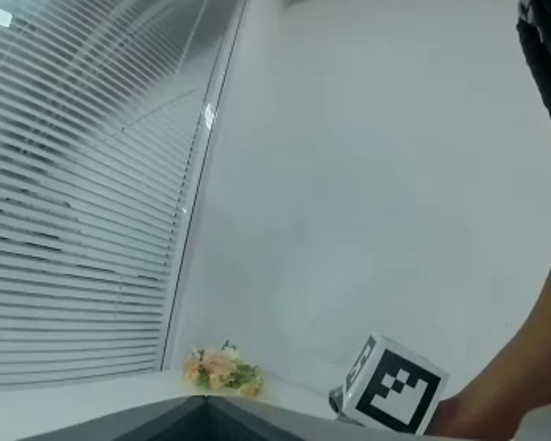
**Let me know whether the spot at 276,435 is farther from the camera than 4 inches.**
No.

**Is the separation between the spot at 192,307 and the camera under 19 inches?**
No.

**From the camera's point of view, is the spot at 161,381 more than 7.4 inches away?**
Yes.

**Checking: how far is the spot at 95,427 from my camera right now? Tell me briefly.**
Roughly 1.7 inches from the viewpoint.

